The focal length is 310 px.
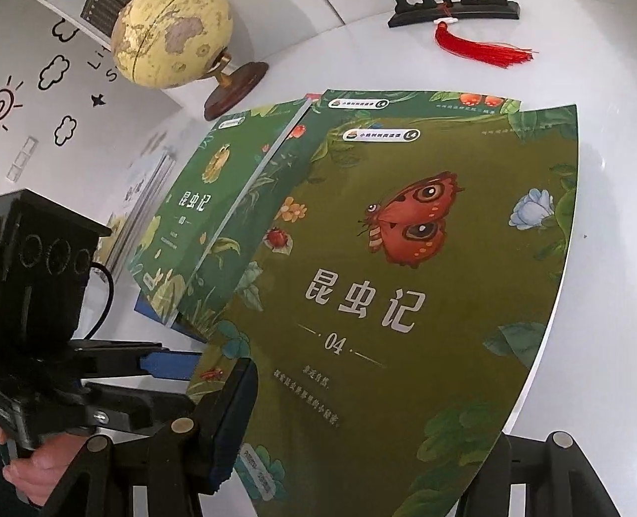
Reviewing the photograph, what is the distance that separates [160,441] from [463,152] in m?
0.158

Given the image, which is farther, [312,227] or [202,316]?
[202,316]

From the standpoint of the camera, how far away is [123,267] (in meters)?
0.395

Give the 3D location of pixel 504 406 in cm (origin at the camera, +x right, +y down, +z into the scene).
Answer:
(4.9, 3.7, 6.2)

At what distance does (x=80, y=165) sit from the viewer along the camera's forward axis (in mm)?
1265

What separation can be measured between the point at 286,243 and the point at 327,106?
0.456 feet

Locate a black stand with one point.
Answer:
(455, 4)

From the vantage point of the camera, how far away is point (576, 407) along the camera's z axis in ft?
0.252

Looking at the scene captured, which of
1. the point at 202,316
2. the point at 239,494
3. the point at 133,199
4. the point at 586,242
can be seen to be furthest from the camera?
the point at 133,199

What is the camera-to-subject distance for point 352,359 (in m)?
0.105

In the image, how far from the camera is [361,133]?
0.190 metres

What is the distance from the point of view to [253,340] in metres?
0.141

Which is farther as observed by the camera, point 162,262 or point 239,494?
point 162,262

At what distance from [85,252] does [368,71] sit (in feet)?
0.933

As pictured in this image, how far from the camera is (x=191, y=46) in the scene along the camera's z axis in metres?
0.314

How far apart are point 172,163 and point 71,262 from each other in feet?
1.172

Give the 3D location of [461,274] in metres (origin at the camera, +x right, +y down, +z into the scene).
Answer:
(0.048, 0.005, 0.094)

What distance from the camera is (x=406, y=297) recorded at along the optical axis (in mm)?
105
